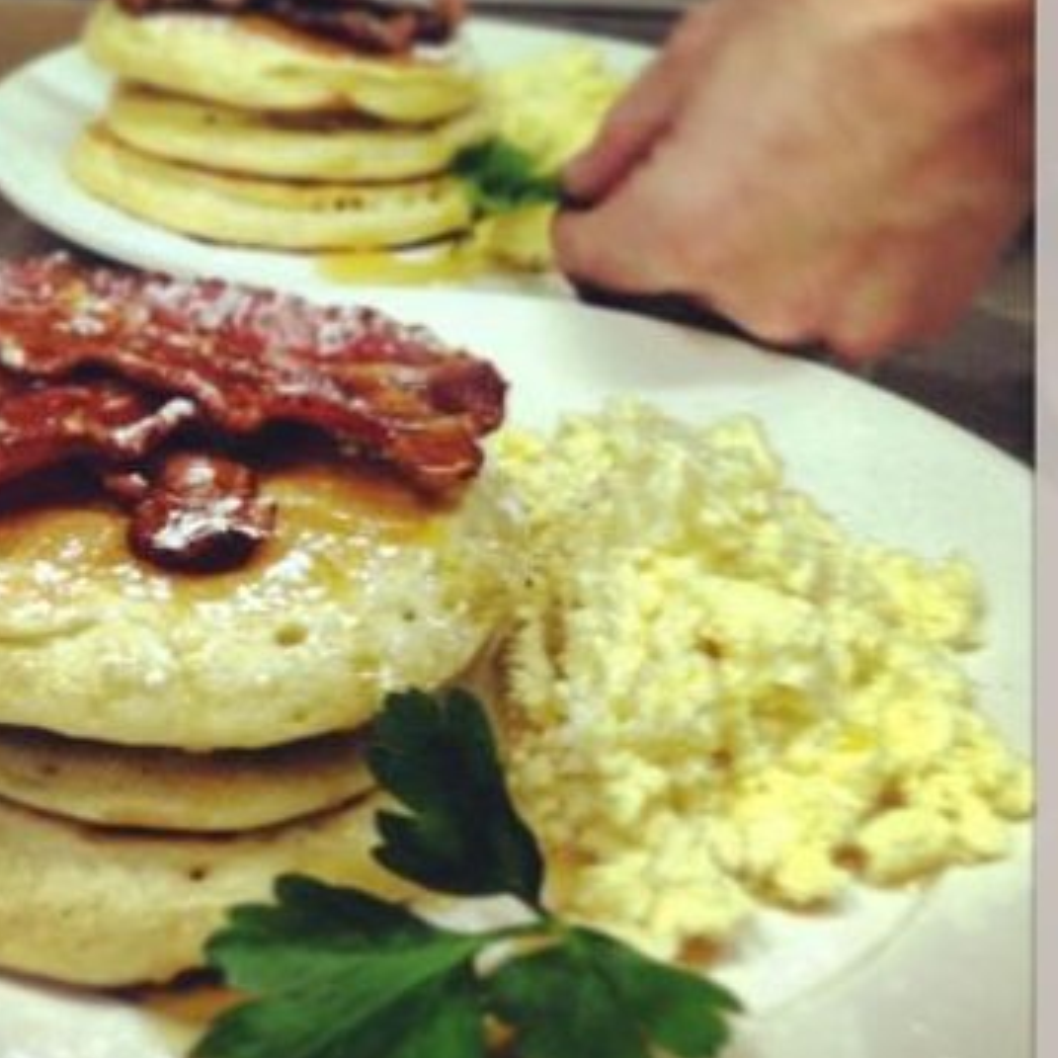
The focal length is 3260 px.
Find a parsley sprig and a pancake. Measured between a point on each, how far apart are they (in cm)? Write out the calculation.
Parsley sprig: pixel (425, 976), depth ≈ 49.4 cm
Pancake: pixel (179, 629), depth ≈ 51.7 cm
Gap in the image plane ≈ 6.5 cm
Depth gap = 51.7 - 49.4 = 2.3 cm
Straight-line distance = √(gap in the image plane² + depth gap²) = √(6.5² + 2.3²) = 6.9 cm
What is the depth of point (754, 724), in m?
0.556
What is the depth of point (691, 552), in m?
0.580
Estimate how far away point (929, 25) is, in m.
0.627
